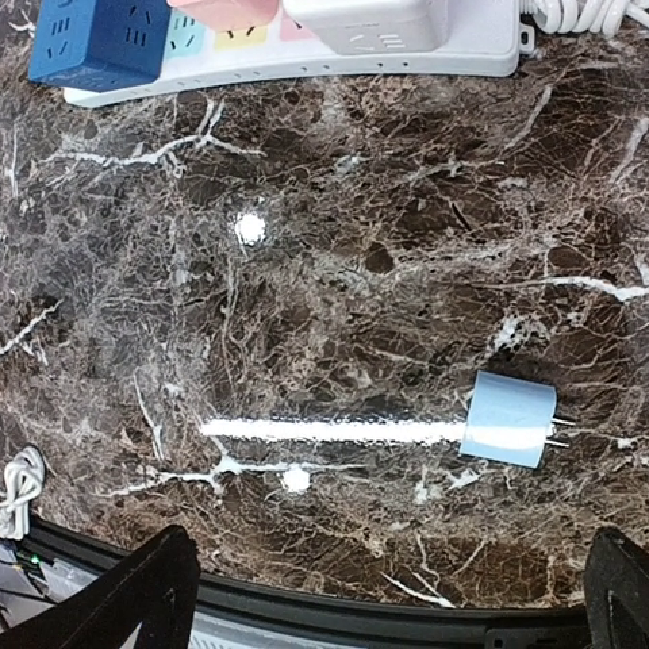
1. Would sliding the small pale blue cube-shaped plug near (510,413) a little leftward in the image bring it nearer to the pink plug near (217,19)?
yes
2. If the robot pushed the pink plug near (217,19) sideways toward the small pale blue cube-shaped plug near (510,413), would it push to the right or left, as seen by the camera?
right
